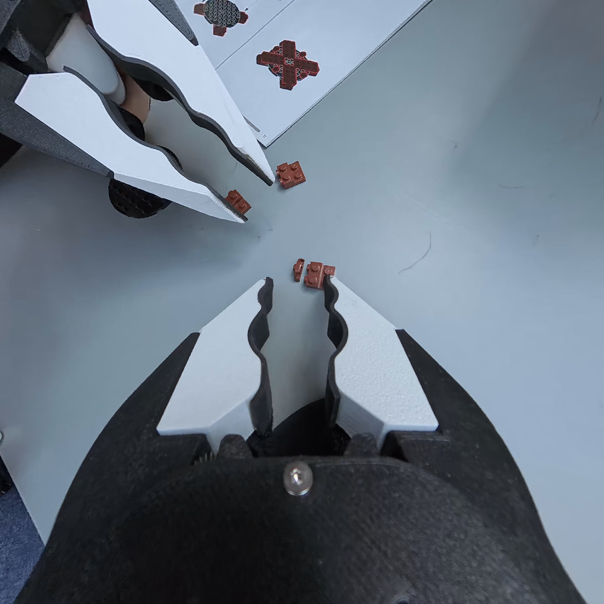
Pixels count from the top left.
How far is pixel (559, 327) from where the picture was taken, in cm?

About 13.7 cm from the camera.

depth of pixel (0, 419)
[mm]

Its depth is about 182 mm.

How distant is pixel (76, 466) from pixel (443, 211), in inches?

roughly 11.4 in

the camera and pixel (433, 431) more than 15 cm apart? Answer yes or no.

No.

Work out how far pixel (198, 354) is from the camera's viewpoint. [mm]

84 mm or so.

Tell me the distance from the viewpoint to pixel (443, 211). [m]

Somewhere near 0.161 m.

